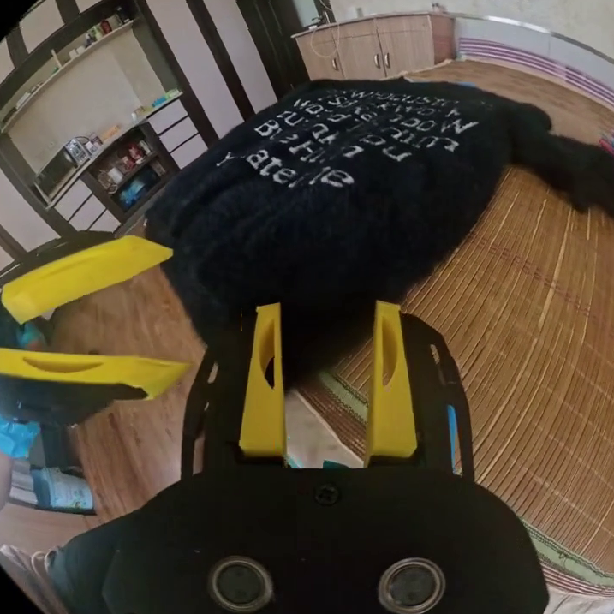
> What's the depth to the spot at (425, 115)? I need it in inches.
12.7 in.
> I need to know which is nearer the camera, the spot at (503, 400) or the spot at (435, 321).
The spot at (503, 400).
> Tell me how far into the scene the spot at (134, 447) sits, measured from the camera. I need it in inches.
33.4 in.
